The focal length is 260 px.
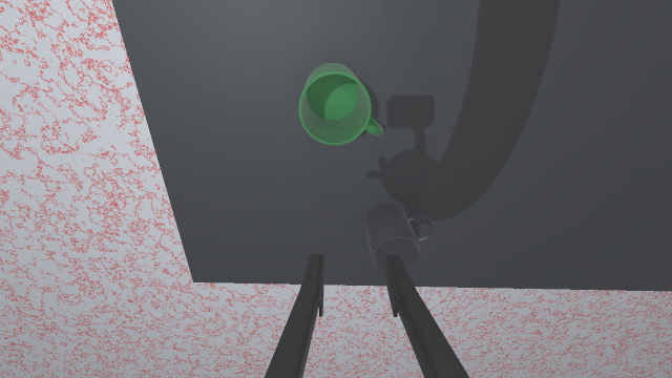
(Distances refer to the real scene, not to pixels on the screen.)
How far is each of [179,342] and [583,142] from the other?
2930mm

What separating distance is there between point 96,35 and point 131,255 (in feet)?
4.340

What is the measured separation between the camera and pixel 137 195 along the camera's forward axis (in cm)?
152.5

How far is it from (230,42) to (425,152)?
347 millimetres

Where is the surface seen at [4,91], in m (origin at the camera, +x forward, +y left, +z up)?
(1.219, 1.550, 0.455)

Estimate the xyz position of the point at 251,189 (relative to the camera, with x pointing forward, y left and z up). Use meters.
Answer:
(0.479, 0.155, -0.001)

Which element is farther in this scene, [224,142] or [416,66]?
[224,142]

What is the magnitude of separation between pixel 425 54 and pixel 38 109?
5.964 ft

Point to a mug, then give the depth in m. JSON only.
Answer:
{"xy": [336, 106], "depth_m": 0.406}

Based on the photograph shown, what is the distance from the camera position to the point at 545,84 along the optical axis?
0.405 metres

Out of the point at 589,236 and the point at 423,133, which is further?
the point at 589,236

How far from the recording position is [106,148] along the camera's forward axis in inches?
54.14

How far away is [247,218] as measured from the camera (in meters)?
0.512

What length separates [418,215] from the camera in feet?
1.604

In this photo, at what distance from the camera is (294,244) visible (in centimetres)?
54.9

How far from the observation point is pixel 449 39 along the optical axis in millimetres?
369

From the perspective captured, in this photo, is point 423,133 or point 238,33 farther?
point 423,133

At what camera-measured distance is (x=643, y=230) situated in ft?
1.865
